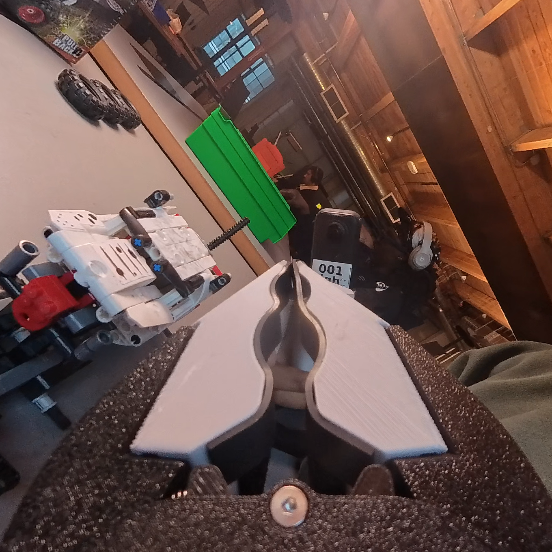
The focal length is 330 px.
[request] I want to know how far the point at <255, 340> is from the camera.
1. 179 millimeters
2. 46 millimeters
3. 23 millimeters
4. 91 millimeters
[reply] 4.
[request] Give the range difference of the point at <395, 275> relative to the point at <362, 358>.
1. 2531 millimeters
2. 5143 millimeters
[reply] 1.
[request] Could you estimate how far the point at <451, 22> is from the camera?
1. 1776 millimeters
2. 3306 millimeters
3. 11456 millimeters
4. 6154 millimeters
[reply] 2.
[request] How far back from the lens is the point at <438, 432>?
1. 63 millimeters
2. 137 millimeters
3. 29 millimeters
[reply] 1.
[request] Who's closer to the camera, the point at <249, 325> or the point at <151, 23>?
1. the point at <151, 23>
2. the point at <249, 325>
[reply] 2.
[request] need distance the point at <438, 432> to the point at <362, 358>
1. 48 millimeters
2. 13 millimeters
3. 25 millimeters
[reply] 3.
